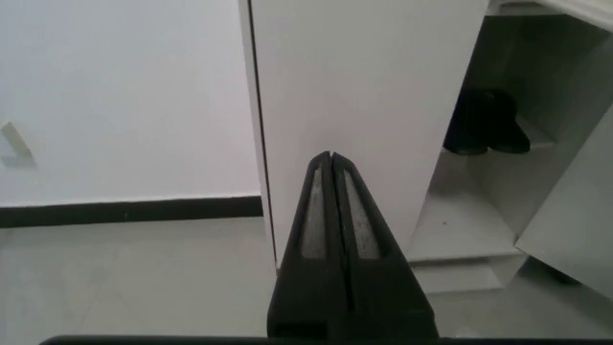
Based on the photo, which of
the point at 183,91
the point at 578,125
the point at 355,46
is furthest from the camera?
the point at 183,91

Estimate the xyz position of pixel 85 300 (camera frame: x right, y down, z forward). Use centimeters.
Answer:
(-49.2, 27.7, 70.0)

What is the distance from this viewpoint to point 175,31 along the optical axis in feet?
1.879

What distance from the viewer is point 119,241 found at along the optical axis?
0.810 m

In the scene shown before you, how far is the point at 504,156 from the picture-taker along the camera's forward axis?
26.14 inches

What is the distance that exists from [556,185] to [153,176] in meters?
0.832

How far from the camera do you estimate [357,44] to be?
336 mm

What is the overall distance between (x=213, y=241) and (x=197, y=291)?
137mm

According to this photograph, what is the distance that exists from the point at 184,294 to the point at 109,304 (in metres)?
0.162

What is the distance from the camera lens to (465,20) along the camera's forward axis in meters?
0.332

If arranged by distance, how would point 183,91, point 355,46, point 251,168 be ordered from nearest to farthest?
point 355,46, point 183,91, point 251,168

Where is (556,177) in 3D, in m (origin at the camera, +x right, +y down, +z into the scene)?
(0.427, 0.002, 0.529)

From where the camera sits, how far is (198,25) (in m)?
0.568

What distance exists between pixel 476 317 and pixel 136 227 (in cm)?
85.9

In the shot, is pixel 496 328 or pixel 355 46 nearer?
pixel 355 46

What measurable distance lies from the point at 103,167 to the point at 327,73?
0.647 metres

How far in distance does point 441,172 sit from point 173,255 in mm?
701

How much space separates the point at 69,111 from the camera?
0.653 meters

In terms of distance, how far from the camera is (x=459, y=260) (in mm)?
738

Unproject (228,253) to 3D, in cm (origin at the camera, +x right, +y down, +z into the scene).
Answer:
(-19.2, 19.2, 78.5)

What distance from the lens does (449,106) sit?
397 mm

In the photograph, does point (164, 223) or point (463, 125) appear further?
point (164, 223)

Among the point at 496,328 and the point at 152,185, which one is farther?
the point at 152,185
